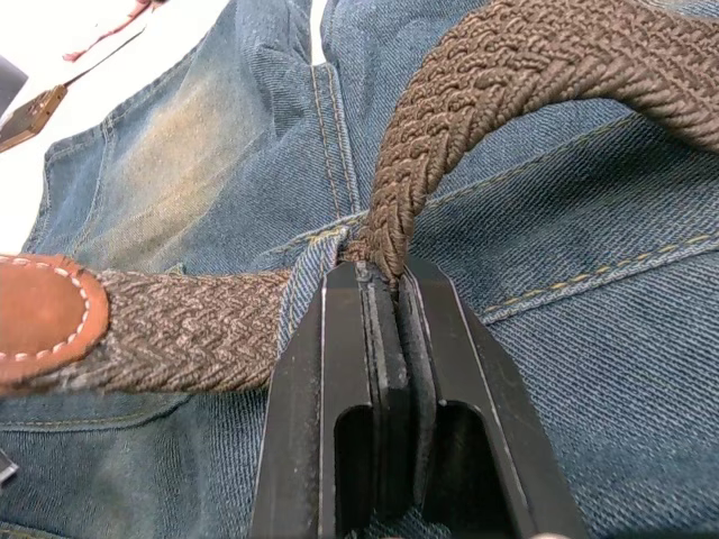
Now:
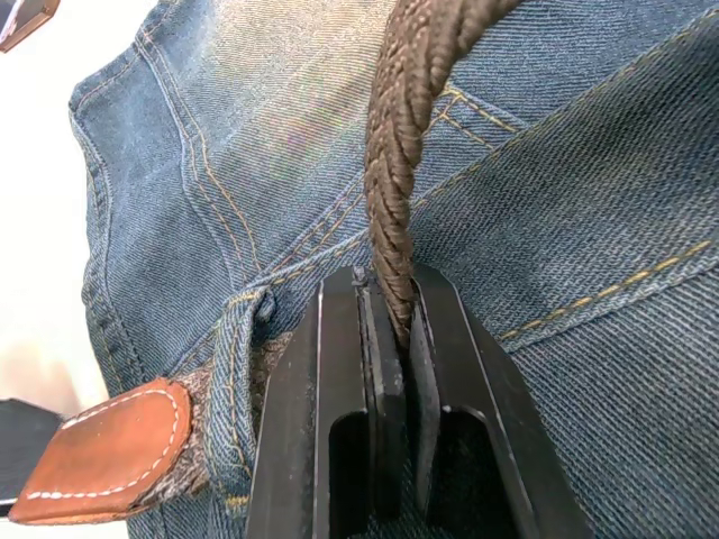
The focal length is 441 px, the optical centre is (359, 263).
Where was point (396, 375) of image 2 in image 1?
on the gripper
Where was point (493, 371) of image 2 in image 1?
on the gripper
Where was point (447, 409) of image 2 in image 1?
on the gripper
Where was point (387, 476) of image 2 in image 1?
on the gripper
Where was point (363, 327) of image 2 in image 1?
on the gripper
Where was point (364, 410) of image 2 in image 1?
on the gripper
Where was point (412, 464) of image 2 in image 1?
on the gripper
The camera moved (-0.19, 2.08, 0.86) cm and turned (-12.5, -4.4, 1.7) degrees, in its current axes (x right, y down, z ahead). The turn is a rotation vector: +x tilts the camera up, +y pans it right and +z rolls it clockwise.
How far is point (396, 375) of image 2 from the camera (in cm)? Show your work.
Same point in image 1: it moves with the camera, so can't triangulate
Estimated depth ≈ 6.3 cm
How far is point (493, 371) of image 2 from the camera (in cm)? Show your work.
Same point in image 1: it moves with the camera, so can't triangulate
Estimated depth ≈ 6.3 cm
